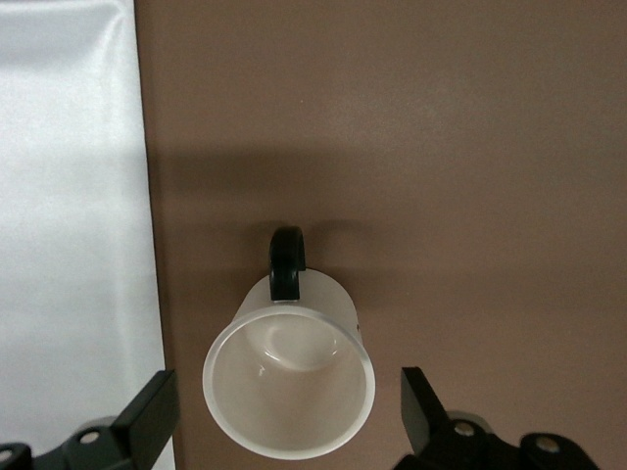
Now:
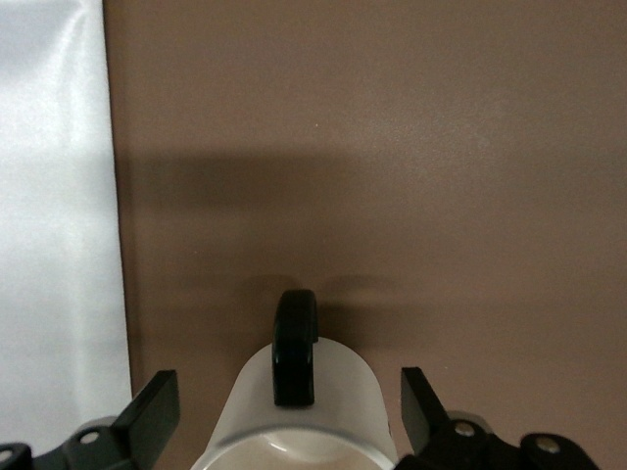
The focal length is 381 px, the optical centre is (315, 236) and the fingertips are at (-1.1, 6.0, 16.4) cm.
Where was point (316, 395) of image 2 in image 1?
[301, 297]
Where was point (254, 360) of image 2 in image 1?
[255, 288]
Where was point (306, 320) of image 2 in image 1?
[293, 244]
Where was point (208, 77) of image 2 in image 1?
[217, 69]
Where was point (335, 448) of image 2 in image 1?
[320, 358]
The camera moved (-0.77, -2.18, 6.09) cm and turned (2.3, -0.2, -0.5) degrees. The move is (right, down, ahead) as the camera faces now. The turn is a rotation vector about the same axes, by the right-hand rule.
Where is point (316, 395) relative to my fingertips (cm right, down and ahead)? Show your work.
Same point in image 1: (301, 297)
Lens distortion: small
Without the rotation = (301, 297) rotated by (-2.3, 0.2, 0.5) degrees = (302, 313)
Disparity in y = 313 - 395 = -82 px
Pixels from centre = 313 - 236 = 77 px
Depth = (focal length · move down - pixels from centre · move ahead) / disparity = (381 · (-2.18) - 77 · 6.09) / (-82) = (-830.58 - 468.93) / (-82) = -1299.51 / (-82) = 15.8 cm
Right of the camera = (x - centre x) · depth / focal length = (316 - 315) · 15.8 / 381 = 0.0 cm
Down from the camera = (y - centre y) · depth / focal length = (395 - 236) · 15.8 / 381 = 6.6 cm
From the fingertips = (right, down, depth) - fingertips = (0.0, 6.6, 15.8) - (-1.1, 6.0, 16.4) = (1.1, 0.6, -0.6) cm
Between the fingers? yes
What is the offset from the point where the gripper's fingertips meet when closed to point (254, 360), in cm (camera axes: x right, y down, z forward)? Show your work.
Same point in image 1: (255, 288)
Lens distortion: small
Without the rotation = (255, 288) rotated by (-2.3, 0.2, 0.5) degrees = (255, 303)
Disparity in y = 303 - 360 = -57 px
Pixels from centre = 303 - 236 = 67 px
Depth = (focal length · move down - pixels from centre · move ahead) / disparity = (381 · (-2.18) - 67 · 6.09) / (-57) = (-830.58 - 408.03) / (-57) = -1238.61 / (-57) = 21.7 cm
Right of the camera = (x - centre x) · depth / focal length = (254 - 315) · 21.7 / 381 = -3.5 cm
Down from the camera = (y - centre y) · depth / focal length = (360 - 236) · 21.7 / 381 = 7.1 cm
From the fingertips = (right, down, depth) - fingertips = (-3.5, 7.1, 21.7) - (-1.1, 6.0, 16.4) = (-2.4, 1.1, 5.3) cm
Between the fingers? no
